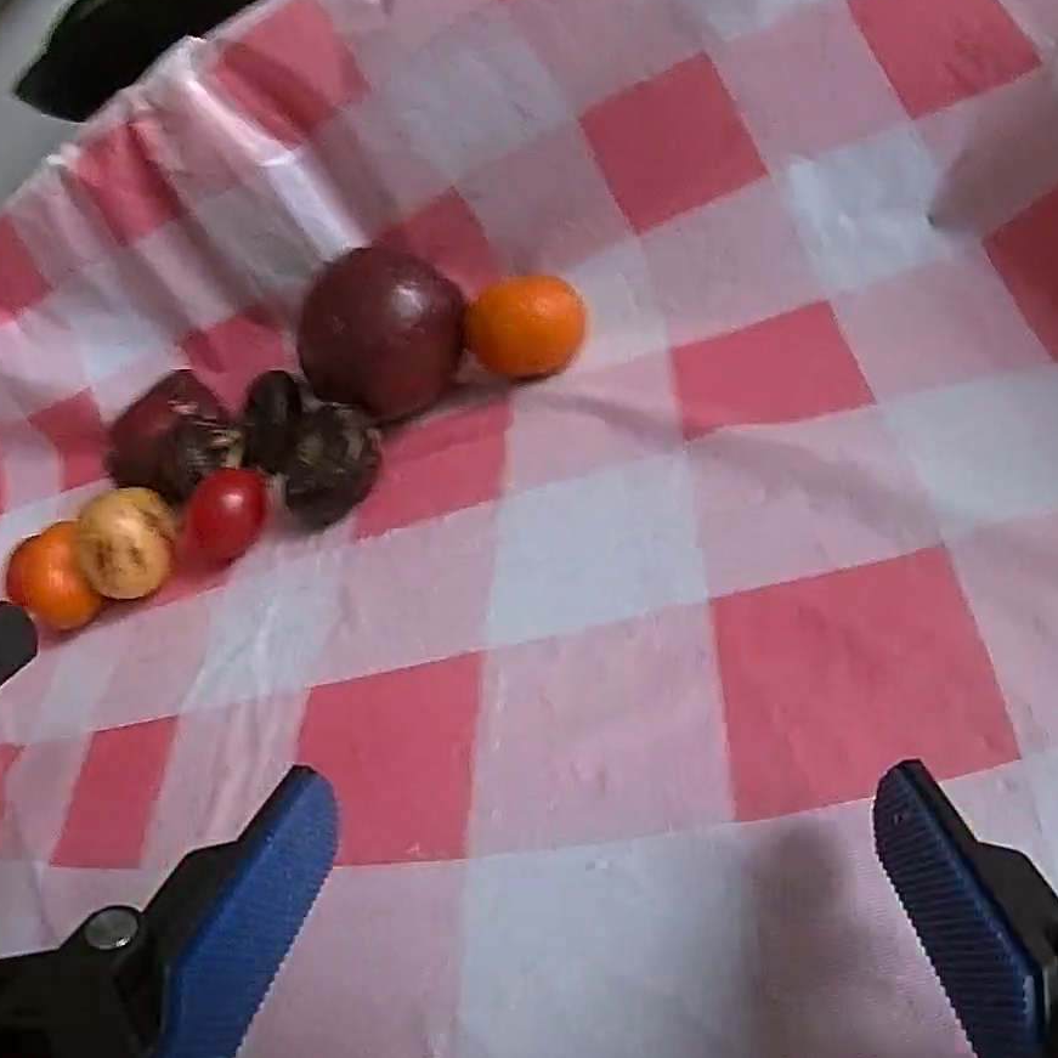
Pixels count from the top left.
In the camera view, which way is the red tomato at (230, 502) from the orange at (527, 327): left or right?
left
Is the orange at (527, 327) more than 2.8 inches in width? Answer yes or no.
no
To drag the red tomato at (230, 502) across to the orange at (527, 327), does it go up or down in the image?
up
